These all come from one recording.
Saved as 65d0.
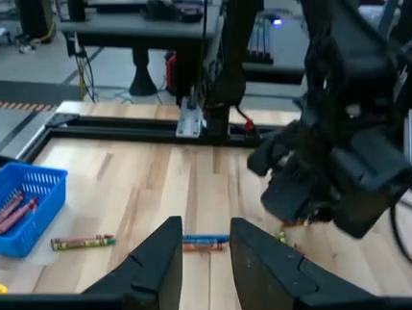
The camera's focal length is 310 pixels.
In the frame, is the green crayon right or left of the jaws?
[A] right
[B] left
[B] left

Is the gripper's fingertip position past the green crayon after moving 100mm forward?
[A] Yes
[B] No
[B] No

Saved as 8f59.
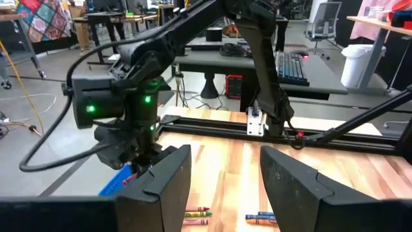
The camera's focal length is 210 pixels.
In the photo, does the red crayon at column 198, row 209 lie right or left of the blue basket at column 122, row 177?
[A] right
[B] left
[A] right

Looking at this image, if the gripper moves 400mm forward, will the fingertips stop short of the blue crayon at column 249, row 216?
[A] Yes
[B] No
[B] No

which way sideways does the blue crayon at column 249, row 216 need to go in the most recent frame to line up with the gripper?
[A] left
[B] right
[A] left

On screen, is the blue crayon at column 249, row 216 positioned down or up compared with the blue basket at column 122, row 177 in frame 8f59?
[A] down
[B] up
[A] down

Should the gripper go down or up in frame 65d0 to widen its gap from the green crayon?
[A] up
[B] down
[A] up

